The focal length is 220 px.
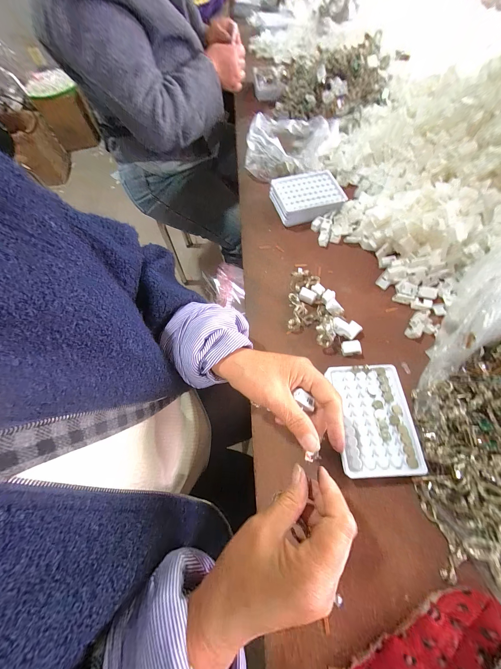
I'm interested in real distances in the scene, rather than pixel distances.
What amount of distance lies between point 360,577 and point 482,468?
0.18 m

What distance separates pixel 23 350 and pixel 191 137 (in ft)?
2.25

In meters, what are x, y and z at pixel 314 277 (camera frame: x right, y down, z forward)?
(0.118, -0.104, 0.410)

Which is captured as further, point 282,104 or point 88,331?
point 282,104

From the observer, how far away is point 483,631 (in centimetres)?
22.3

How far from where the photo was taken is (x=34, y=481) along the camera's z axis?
161 mm

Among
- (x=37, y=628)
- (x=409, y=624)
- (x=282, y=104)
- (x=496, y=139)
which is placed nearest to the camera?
(x=37, y=628)

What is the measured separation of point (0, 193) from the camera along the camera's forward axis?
152mm

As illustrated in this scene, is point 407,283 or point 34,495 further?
point 407,283

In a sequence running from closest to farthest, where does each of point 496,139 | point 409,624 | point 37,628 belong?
point 37,628 < point 409,624 < point 496,139

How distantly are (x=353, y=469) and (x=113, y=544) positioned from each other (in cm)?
25.0

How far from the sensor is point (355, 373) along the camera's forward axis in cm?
31.2

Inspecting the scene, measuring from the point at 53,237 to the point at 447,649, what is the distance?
0.52 m

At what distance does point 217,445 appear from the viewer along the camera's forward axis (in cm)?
54.7

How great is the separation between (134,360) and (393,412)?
317 millimetres

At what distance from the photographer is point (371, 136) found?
503 millimetres

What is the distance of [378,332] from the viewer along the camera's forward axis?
36.5cm

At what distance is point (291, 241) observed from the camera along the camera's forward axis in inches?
17.80

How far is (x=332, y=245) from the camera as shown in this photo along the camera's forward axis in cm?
44.5

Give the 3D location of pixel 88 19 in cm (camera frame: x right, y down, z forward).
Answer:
(-31.9, -61.9, 44.1)

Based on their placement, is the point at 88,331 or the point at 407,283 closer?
the point at 88,331

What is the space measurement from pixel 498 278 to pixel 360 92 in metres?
0.57

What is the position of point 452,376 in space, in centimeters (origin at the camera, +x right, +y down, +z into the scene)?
(28.9, 5.9, 32.0)
